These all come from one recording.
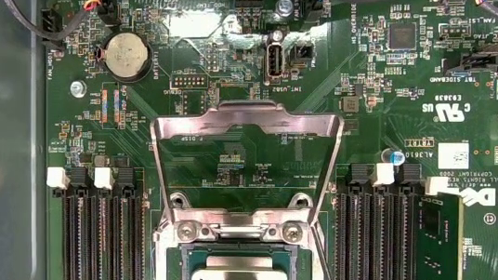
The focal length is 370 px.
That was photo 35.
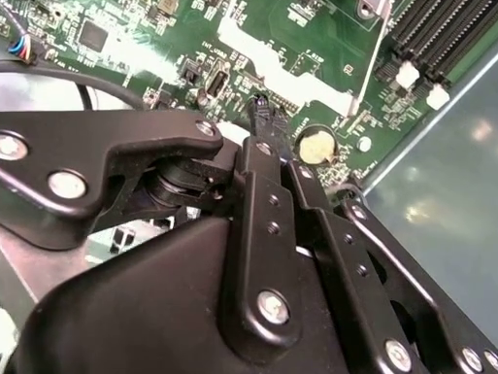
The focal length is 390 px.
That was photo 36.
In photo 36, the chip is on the left.
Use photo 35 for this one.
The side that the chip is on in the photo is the right.
